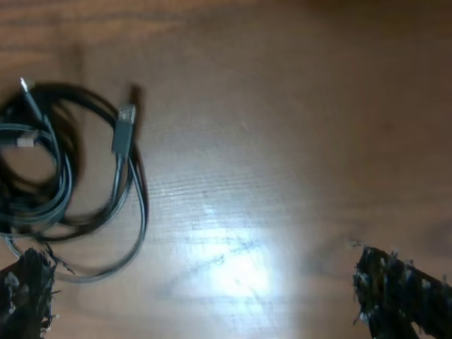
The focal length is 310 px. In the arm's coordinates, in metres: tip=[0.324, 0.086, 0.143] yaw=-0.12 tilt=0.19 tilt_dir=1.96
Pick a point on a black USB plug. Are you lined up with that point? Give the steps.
Black USB plug: at (127, 111)
Where the gripper would land: (216, 161)
Gap right in the picture: about -0.062 m
Gap up in the picture: about 0.041 m
Picture right, in the arm's axes = (cos(yaw), sin(yaw)) = (cos(-0.12), sin(-0.12)) = (0.993, -0.120)
Picture up, in the arm's axes = (-sin(yaw), cos(yaw)) = (0.120, 0.993)
Move = gap right * picture right + gap up * picture up = -0.062 * (0.993, -0.120) + 0.041 * (0.120, 0.993) = (-0.057, 0.048) m
New position = tip + move = (0.324, 0.086) + (-0.057, 0.048) = (0.267, 0.134) m
Length of the move = sqrt((-0.057)^2 + 0.048^2) = 0.075 m
Lined up (within 0.02 m)? 0.075 >= 0.02, so no
